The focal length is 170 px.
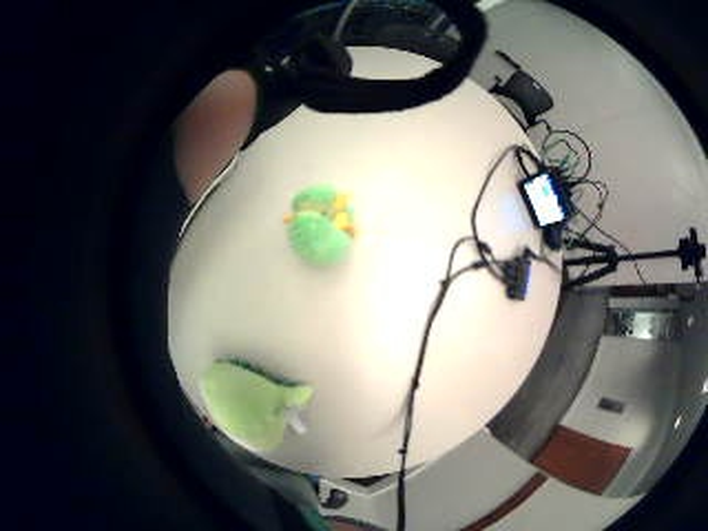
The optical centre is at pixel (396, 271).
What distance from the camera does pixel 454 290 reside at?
0.238 metres

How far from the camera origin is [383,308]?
0.209 metres

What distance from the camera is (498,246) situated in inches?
10.29

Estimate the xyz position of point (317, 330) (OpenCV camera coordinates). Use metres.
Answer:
(-0.099, 0.075, 0.193)

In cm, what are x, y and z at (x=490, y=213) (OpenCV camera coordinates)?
(16.6, -10.3, 26.2)

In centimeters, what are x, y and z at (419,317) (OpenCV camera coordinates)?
(3.1, 6.1, 21.6)

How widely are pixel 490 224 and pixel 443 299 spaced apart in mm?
158

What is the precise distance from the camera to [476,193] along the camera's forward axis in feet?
0.825

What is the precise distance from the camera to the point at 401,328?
0.692 ft

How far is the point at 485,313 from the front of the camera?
241 millimetres

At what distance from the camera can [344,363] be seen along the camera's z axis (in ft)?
0.642

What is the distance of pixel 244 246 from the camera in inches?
7.04

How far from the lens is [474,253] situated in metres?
0.251
